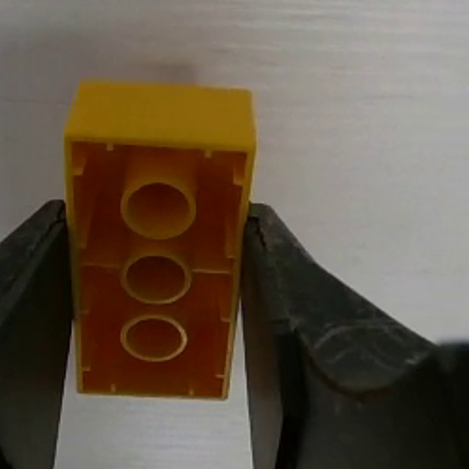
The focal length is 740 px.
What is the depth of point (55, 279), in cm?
12.3
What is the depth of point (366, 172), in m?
0.17
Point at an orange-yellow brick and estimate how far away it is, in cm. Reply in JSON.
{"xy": [159, 157], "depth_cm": 12.7}
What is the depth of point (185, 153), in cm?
12.7
